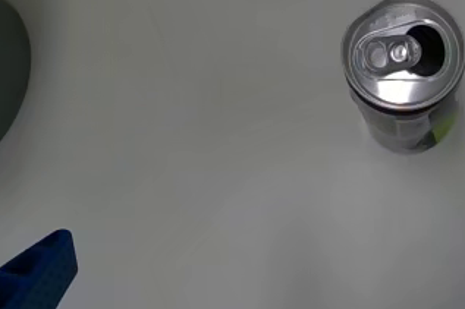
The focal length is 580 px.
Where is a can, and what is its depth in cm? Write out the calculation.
Pixel: (402, 75)
Endpoints: (345, 74), (462, 74)
Size in the image = 462 - 345 = 117 px
Actual size ~ 4.9 cm
Depth = focal length * actual size / size in the image = 580 * 4.9 / 117 = 24.3 cm
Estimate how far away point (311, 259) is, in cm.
32.5
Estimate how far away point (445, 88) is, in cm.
23.8
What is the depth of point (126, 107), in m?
0.380
